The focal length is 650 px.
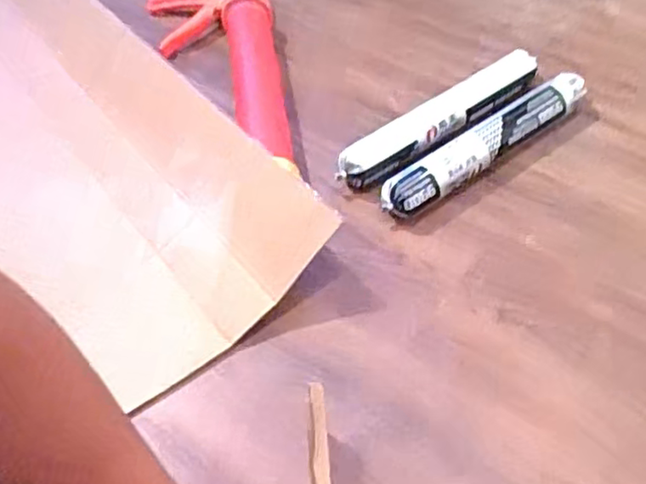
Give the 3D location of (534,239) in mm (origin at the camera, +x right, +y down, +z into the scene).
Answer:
(211, -3, 642)

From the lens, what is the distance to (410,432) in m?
0.529

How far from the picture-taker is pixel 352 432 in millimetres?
537

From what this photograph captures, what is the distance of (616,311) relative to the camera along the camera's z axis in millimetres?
571

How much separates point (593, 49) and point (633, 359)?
466 millimetres

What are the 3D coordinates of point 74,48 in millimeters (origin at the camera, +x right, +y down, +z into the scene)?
(-319, -249, 864)

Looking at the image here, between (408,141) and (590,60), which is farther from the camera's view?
(590,60)

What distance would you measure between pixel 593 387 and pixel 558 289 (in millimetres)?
102

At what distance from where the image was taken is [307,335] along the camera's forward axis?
1.966 feet

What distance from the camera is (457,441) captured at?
1.695ft

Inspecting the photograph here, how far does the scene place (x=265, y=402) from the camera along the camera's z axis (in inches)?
22.01

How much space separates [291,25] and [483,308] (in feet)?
1.962

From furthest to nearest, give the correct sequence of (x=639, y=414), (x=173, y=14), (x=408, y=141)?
(x=173, y=14) → (x=408, y=141) → (x=639, y=414)

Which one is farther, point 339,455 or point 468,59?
point 468,59

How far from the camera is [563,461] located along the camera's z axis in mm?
493

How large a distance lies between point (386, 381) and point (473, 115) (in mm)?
328

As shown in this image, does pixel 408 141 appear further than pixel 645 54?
No

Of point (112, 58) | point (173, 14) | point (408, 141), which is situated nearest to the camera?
point (408, 141)

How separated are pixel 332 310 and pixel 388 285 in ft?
0.197

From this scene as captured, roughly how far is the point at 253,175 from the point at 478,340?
0.270 m

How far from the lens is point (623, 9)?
842mm

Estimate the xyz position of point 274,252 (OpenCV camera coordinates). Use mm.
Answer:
(-44, 10, 608)

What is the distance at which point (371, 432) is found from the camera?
1.751ft
